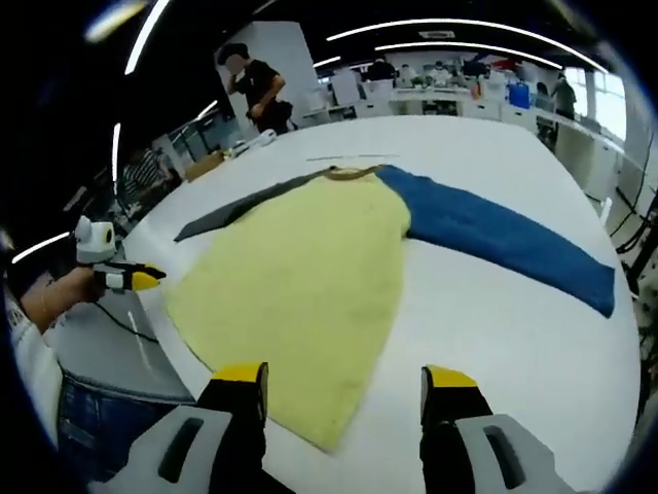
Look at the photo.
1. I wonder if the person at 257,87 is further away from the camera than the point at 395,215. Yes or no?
Yes.
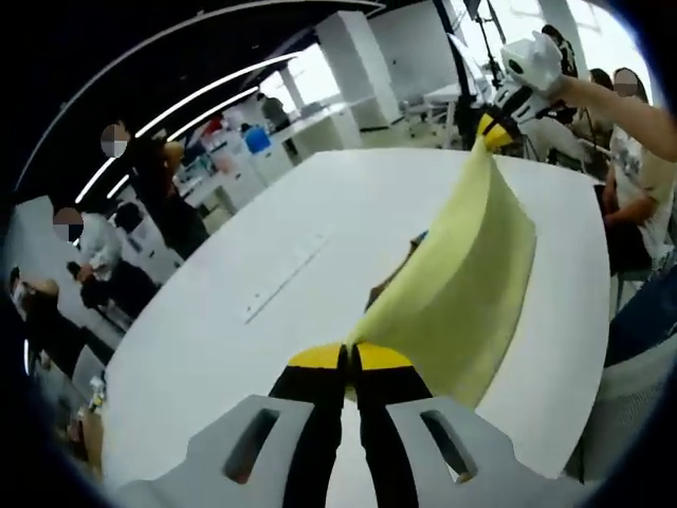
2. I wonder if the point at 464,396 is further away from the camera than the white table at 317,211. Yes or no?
No.
